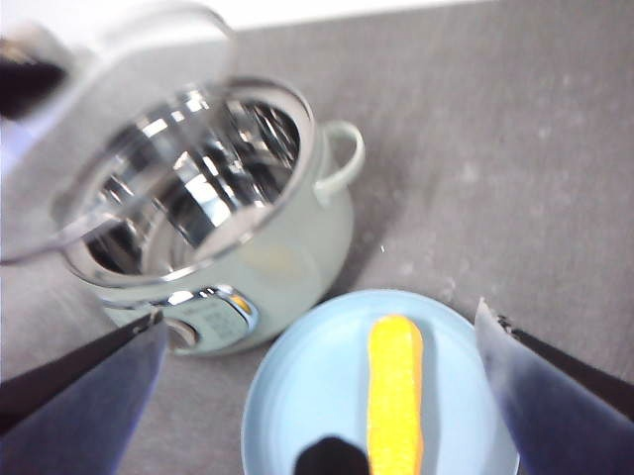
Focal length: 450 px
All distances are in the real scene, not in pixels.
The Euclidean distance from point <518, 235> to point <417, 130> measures 18.9cm.
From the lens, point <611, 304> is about 34.1cm away.
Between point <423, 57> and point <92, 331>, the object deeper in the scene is point <423, 57>.
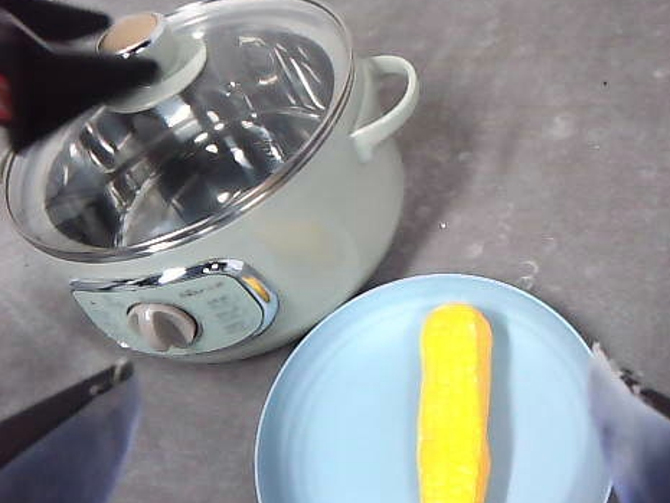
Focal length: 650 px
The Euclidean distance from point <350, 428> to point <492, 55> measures 35.9cm.
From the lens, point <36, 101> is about 35.8cm away.
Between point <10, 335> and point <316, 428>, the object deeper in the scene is point <10, 335>.
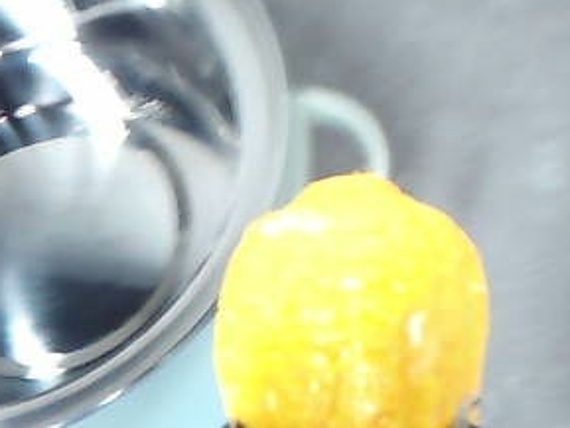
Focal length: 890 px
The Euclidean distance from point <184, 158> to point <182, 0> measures 8.4cm.
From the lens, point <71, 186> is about 43.5cm away.
